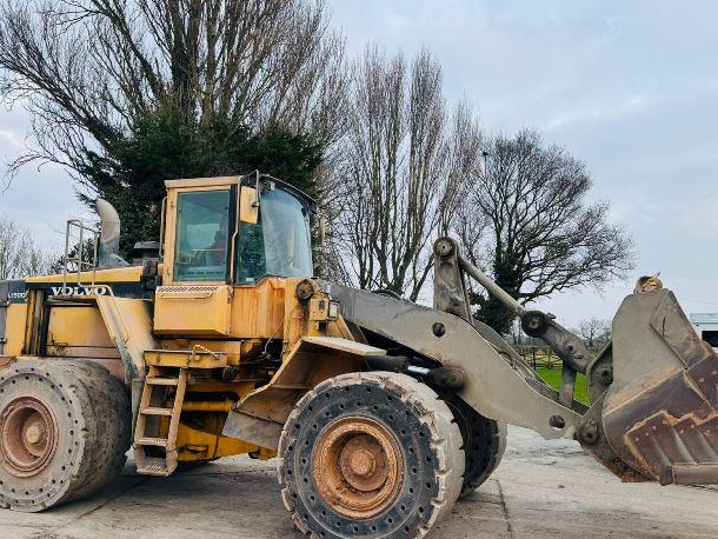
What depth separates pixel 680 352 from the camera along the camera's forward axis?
15.6 ft

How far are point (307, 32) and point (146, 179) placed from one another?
657cm

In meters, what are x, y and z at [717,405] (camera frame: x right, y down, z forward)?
(2.25, 0.85, 4.49)

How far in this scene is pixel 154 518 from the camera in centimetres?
623

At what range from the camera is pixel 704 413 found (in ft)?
14.8

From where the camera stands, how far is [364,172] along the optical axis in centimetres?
2451

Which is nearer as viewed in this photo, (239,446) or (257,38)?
(239,446)

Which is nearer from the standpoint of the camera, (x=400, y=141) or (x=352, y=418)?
(x=352, y=418)

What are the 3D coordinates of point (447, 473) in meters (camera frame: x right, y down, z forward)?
(0.60, 1.37, 4.83)

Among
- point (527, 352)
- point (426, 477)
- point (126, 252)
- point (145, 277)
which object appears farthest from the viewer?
point (527, 352)

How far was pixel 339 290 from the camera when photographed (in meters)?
6.26

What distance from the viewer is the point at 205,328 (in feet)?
20.5

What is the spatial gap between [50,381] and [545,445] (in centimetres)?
794

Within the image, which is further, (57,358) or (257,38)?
(257,38)

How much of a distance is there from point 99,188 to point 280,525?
41.8 ft

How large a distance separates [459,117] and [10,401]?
2191 cm

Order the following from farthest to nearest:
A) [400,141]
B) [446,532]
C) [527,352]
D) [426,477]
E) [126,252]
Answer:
1. [527,352]
2. [400,141]
3. [126,252]
4. [446,532]
5. [426,477]

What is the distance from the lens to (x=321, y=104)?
2100cm

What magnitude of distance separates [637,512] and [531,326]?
2.43 m

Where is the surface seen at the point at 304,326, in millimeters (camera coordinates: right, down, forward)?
(-466, 488, 6204)

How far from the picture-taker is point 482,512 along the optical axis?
6.64 m

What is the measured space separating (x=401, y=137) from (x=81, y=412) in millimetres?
19778

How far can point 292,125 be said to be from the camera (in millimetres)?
19864
